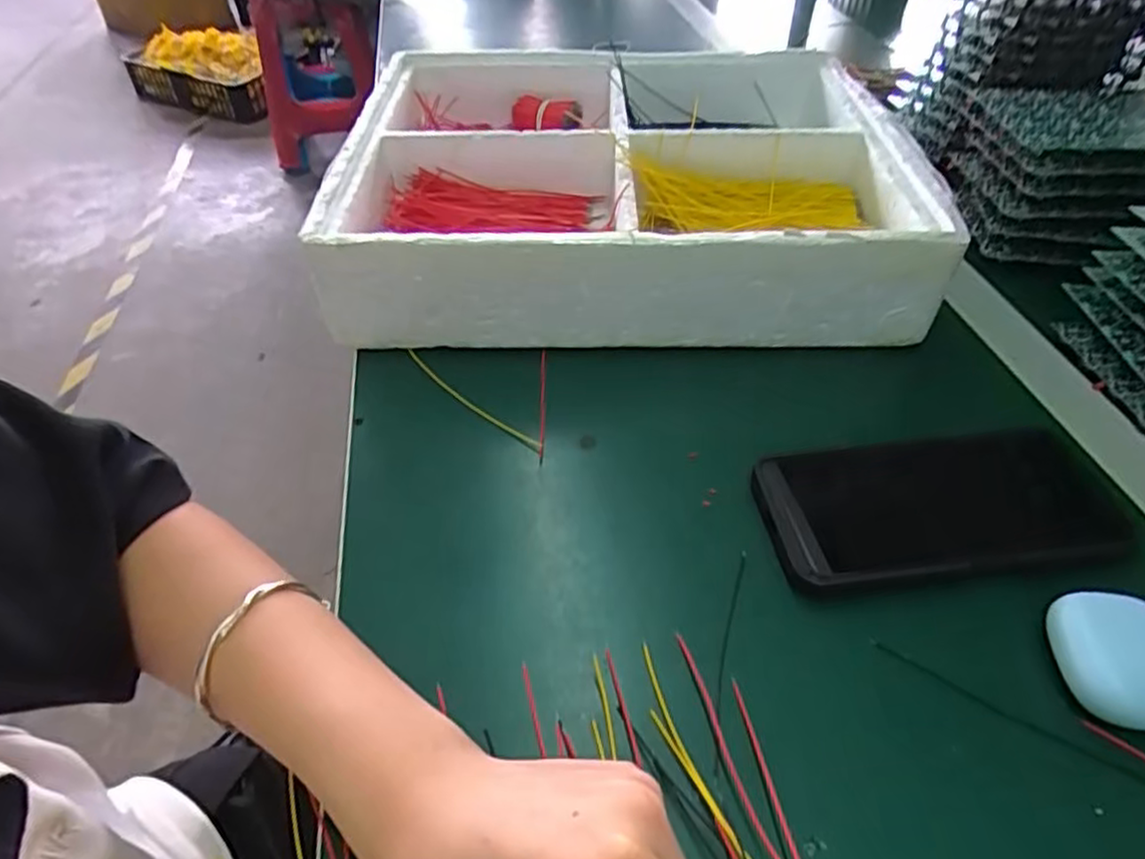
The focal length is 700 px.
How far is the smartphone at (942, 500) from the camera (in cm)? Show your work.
Opposite edges: (767, 528), (1106, 489)
True span across the line of sight ~ 16.6 cm
Span in pixels = sqrt((1106 - 767)**2 + (528 - 489)**2) = 341 px
Depth = focal length * true span / span in pixels = 700 * 16.6 / 341 = 34.1 cm
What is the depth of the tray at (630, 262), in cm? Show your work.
Opposite edges: (302, 221), (965, 225)
True span across the line of sight ~ 49.0 cm
Span in pixels = sqrt((965 - 302)**2 + (225 - 221)**2) = 663 px
Depth = focal length * true span / span in pixels = 700 * 49.0 / 663 = 51.7 cm
